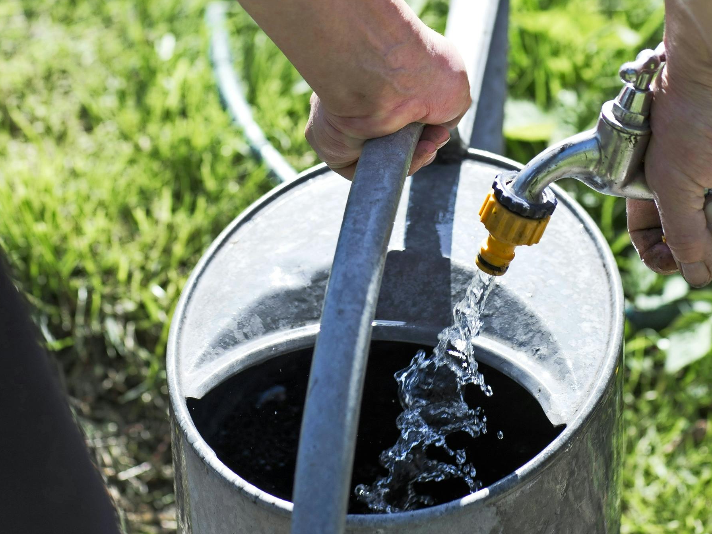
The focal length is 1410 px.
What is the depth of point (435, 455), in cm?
78.6
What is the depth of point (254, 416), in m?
0.76
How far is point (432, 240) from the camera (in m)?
0.75
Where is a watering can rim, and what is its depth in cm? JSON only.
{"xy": [439, 509], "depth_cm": 60.5}
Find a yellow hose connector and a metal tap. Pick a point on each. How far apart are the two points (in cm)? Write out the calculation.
Yellow hose connector: pixel (505, 235), depth ≈ 64.8 cm
Metal tap: pixel (575, 160), depth ≈ 66.3 cm
Difference in the image plane ≈ 5.0 cm
Depth difference = 66.3 − 64.8 = 1.5 cm
Straight-line distance = √(difference in the image plane² + depth difference²) = √(5.0² + 1.5²) = 5.2 cm
